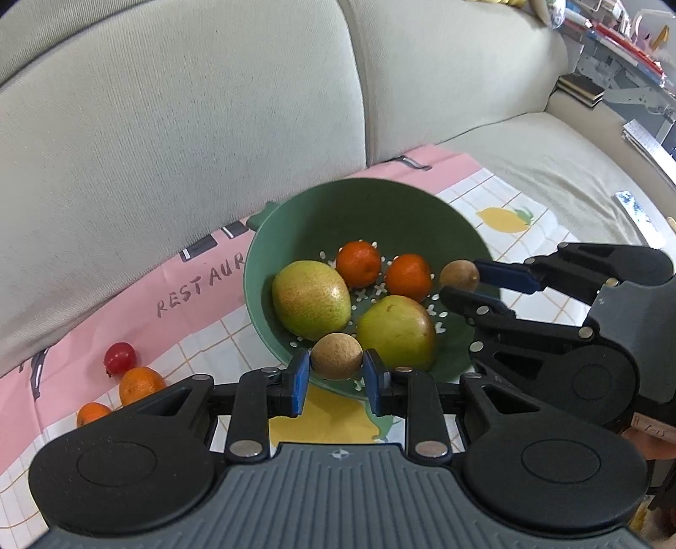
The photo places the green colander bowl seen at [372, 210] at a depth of 299 millimetres.
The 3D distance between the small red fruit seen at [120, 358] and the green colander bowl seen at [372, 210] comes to 281 millimetres.
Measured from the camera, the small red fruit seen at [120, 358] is 234 millimetres away.
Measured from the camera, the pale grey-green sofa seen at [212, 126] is 291 millimetres away.
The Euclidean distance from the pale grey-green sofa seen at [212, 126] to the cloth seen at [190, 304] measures 190 millimetres.
